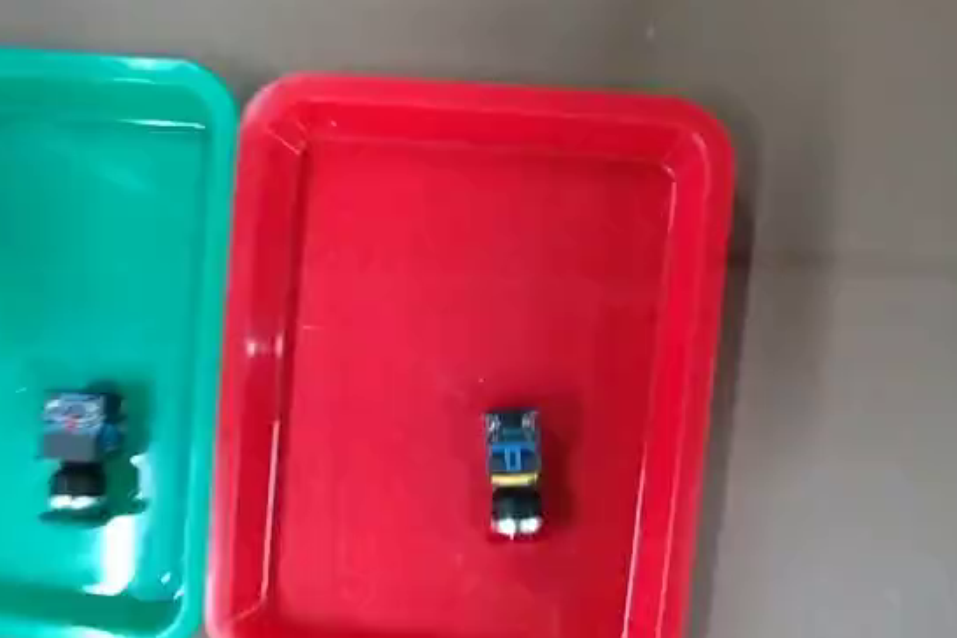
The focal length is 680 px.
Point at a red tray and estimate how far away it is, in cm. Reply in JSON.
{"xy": [458, 251], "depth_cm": 38.8}
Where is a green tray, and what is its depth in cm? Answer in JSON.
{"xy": [69, 176], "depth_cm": 39.9}
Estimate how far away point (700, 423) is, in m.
0.358
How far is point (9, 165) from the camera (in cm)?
40.1
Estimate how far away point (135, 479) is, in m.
0.407
